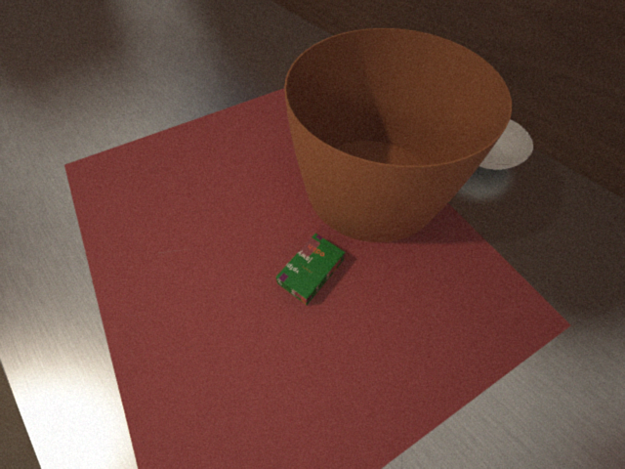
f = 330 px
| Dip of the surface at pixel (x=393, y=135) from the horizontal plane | 79° |
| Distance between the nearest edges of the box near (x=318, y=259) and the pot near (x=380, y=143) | 2.2 cm |
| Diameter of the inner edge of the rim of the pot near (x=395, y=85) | 19.6 cm |
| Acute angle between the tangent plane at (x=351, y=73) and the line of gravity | 6° |
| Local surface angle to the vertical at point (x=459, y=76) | 5° |
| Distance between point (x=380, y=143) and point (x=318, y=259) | 20.8 cm |
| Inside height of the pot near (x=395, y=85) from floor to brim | 13.7 cm |
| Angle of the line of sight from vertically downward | 32° |
